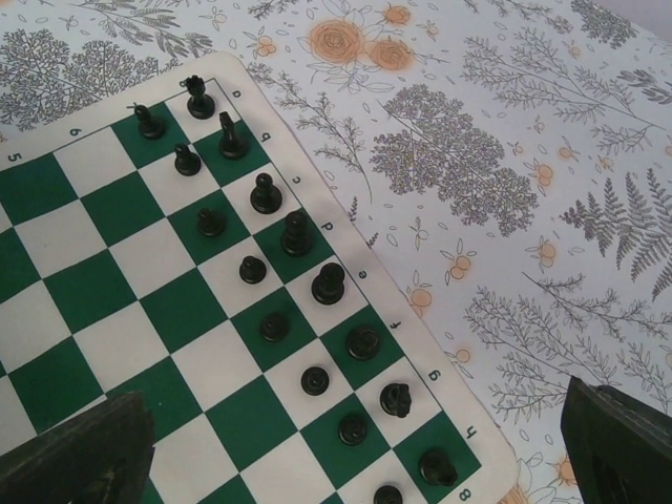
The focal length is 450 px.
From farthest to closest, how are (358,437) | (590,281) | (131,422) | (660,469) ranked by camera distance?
(590,281) > (358,437) > (131,422) > (660,469)

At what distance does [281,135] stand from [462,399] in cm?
20.2

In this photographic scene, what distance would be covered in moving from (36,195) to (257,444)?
7.71 inches

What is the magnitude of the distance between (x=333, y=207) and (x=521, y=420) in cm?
17.2

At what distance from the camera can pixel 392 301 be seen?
27.4 cm

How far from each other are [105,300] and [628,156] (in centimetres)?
36.7

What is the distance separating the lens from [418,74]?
1.081 ft

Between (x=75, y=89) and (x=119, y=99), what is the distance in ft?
0.096

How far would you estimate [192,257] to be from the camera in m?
0.272

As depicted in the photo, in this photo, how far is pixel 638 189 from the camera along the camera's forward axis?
0.315 m

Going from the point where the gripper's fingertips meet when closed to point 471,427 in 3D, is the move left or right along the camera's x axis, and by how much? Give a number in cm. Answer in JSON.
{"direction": "right", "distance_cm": 7.2}

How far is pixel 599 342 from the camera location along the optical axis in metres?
0.277

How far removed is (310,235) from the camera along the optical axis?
0.897 feet

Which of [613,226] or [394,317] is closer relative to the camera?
[394,317]

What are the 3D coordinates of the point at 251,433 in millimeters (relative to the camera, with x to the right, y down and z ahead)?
(-45, 98, 245)

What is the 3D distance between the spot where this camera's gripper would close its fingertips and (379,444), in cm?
17.1

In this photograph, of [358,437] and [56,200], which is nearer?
[358,437]

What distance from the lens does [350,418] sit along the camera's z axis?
247mm

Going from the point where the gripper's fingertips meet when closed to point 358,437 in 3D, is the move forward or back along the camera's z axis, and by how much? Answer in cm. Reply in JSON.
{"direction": "forward", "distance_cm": 14.5}

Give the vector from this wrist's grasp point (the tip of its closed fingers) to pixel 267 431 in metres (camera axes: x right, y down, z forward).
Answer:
(-0.044, 0.063, 0.151)

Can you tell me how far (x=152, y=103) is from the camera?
30.2cm

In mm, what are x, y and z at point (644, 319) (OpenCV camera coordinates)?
(203, 45, 285)

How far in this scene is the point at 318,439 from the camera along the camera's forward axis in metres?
0.246

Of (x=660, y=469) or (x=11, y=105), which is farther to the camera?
(x=11, y=105)

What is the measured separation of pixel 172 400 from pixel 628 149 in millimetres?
354

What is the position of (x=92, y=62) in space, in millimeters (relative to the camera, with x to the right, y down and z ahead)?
(-162, -127, 309)

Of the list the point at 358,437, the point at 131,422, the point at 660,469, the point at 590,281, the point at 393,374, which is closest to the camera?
the point at 660,469
